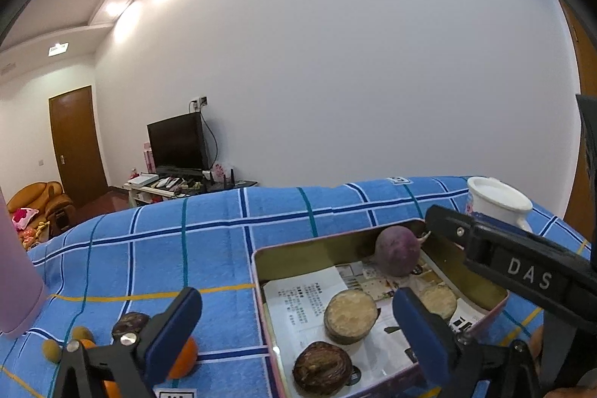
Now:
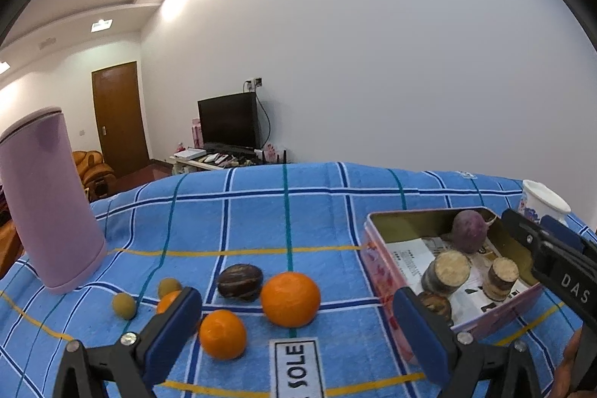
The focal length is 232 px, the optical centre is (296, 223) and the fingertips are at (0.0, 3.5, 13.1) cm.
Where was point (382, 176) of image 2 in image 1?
[288, 199]
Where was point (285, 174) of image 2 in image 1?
[184, 210]
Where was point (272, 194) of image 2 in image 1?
[171, 233]
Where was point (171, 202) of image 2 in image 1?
[88, 247]
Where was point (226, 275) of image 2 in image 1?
[118, 324]
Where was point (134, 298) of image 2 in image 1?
[59, 344]
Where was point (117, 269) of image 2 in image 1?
[50, 315]
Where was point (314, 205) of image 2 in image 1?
[210, 242]
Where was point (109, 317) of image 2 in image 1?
[44, 361]
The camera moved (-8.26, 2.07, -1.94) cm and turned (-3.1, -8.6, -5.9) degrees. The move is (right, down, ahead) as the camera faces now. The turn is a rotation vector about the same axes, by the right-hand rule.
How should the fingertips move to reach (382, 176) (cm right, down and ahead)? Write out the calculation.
Same point in image 1: (288, 199)
Lens distortion: too large to triangulate
Estimated depth ≈ 30.1 cm
Right of the camera ≈ 12.0 cm
Down from the camera ≈ -6.5 cm
From the fingertips = (right, down, depth) - fingertips = (12.0, -6.5, 30.1) - (0.0, 3.5, 13.1) = (12.0, -10.0, 17.0) cm
Between the fingers? no
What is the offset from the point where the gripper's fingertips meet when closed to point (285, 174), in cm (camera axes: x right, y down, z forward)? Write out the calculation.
Same point in image 1: (184, 210)
Lens distortion: too large to triangulate
Estimated depth ≈ 30.5 cm
Right of the camera ≈ -1.4 cm
Down from the camera ≈ -6.6 cm
From the fingertips = (right, down, depth) - fingertips = (-1.4, -6.6, 30.5) - (0.0, 3.5, 13.1) = (-1.4, -10.1, 17.4) cm
Between the fingers? no
